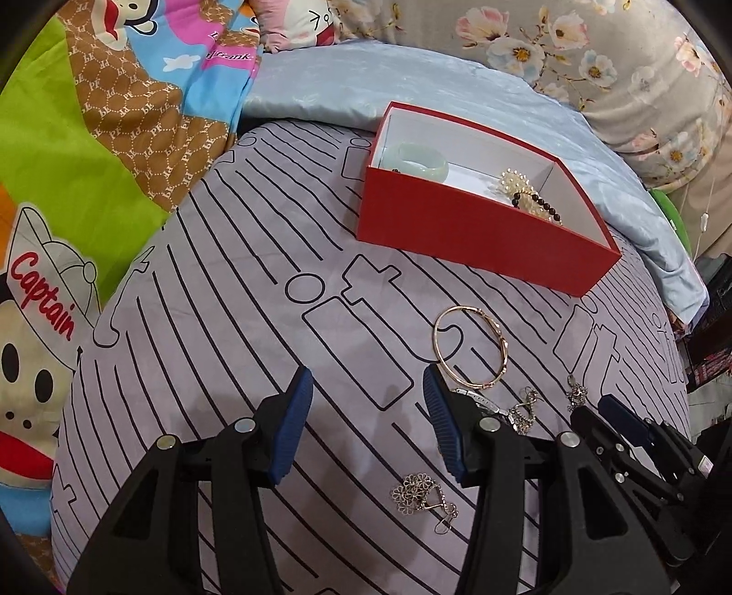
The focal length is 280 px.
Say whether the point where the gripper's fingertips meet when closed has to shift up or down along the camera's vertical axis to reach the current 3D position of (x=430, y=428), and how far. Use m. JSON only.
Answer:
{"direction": "down", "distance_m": 0.040}

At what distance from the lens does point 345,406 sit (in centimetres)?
14.7

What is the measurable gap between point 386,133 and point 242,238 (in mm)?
210

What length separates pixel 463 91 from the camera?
47.6 centimetres

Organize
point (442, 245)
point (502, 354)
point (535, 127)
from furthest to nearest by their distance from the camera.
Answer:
point (535, 127) → point (442, 245) → point (502, 354)

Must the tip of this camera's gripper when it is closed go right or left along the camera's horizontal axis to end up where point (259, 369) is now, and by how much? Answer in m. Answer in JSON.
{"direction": "left", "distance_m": 0.061}

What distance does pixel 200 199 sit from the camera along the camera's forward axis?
21.7cm

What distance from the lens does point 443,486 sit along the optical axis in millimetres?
128

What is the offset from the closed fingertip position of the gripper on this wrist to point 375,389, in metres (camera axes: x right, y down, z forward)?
(0.006, 0.018, 0.025)

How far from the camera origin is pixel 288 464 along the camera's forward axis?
76mm

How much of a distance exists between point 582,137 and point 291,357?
102.8 cm

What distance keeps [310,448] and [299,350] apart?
5.7cm

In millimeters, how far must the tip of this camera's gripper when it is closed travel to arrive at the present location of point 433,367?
33

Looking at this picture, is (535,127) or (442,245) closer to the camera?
(442,245)

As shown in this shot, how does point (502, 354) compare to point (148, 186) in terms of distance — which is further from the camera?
point (148, 186)

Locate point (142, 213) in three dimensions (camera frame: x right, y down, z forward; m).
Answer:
(-0.243, -0.091, 0.225)

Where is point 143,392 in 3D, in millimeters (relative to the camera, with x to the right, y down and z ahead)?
(-136, 58, 125)

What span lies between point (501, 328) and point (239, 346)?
0.178 m

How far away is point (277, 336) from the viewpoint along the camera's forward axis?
0.162 meters

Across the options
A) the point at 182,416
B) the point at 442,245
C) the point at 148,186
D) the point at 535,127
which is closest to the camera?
the point at 182,416

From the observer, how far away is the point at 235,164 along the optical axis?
257mm

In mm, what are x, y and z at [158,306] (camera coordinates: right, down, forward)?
(-143, 7, 156)

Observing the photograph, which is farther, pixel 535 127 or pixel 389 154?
pixel 535 127

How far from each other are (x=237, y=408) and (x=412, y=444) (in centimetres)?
10.0

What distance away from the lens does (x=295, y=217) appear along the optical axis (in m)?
0.219

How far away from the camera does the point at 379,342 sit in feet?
0.562

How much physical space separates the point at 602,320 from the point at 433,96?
0.436 metres
